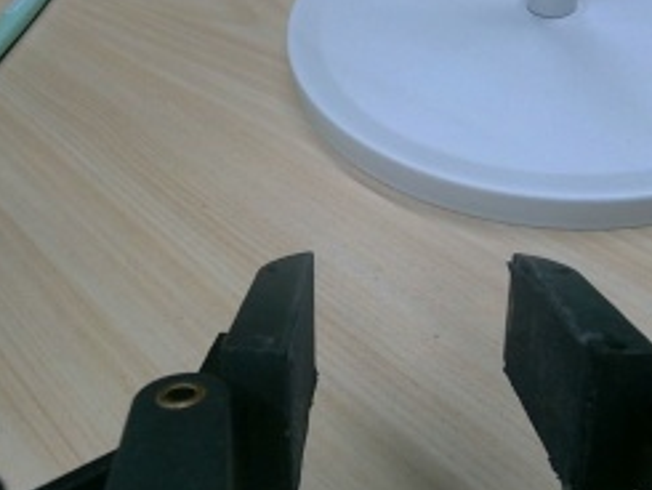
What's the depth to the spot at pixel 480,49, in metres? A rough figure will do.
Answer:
0.21 m
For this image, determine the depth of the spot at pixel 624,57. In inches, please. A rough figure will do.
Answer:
8 in
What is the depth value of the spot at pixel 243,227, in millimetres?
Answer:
189 mm
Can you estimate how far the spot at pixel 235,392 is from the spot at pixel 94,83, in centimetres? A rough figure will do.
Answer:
22 cm
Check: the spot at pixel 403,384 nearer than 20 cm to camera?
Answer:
Yes
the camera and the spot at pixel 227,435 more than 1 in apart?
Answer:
Yes
